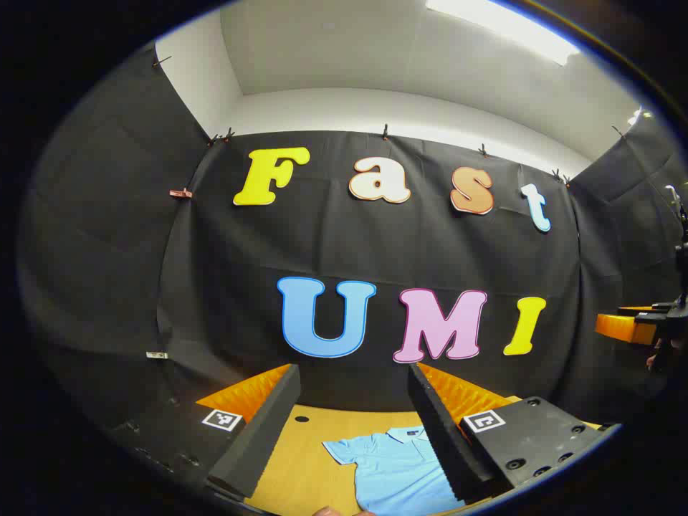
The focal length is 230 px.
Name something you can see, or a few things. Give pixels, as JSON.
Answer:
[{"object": "shirt", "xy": [393, 469]}]

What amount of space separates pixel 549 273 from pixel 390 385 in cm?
90.7

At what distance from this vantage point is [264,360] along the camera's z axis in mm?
745

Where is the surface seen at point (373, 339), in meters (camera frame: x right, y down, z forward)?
(0.098, 0.319, 0.740)

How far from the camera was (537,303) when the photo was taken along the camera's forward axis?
0.721m

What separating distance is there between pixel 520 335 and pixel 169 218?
5.278 feet

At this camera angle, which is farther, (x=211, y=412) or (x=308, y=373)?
(x=308, y=373)

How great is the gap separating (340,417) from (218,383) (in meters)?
0.518

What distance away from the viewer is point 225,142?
3.132 feet

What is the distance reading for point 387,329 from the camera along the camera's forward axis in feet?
2.434

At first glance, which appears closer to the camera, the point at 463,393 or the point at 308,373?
the point at 463,393

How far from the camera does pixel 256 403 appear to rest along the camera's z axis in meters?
0.086

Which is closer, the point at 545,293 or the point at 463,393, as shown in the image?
the point at 463,393

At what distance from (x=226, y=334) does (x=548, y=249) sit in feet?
4.795

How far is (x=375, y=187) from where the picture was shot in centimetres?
89.2

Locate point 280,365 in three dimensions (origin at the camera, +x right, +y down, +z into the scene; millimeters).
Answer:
(-241, 448, 742)

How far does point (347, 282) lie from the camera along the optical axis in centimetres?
76.8

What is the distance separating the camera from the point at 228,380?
2.362 ft
